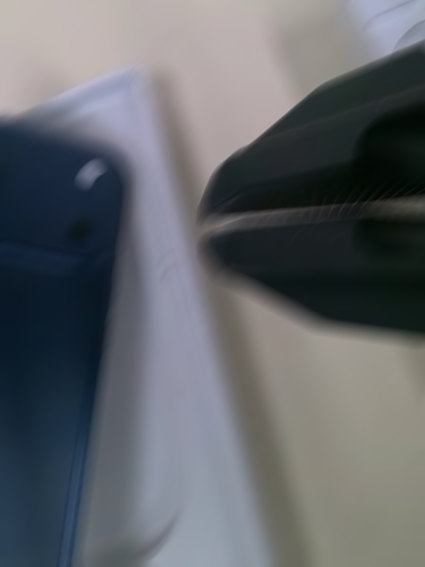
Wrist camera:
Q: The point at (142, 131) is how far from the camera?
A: The distance from the camera to the point at (142, 131) comes out to 0.163 m.
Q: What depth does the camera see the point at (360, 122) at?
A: The point at (360, 122) lies at roughly 0.059 m from the camera.
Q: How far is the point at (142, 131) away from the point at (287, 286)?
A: The straight-line distance between the point at (142, 131) and the point at (287, 286) is 0.113 m.
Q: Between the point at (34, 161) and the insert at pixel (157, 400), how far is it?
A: Going straight from the insert at pixel (157, 400) to the point at (34, 161) covers 0.084 m.
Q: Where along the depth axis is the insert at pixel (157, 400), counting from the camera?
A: As far as I can tell, the insert at pixel (157, 400) is 0.141 m from the camera.
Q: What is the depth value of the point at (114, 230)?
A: The range from the camera to the point at (114, 230) is 0.145 m.
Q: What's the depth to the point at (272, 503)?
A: The depth of the point at (272, 503) is 0.131 m.
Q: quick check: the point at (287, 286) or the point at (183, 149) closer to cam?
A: For the point at (287, 286) versus the point at (183, 149), closer to the camera is the point at (287, 286).
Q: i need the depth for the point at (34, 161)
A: The distance from the camera to the point at (34, 161) is 0.141 m.
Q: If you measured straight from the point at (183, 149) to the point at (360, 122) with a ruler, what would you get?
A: The direct distance between the point at (183, 149) and the point at (360, 122) works out to 0.106 m.
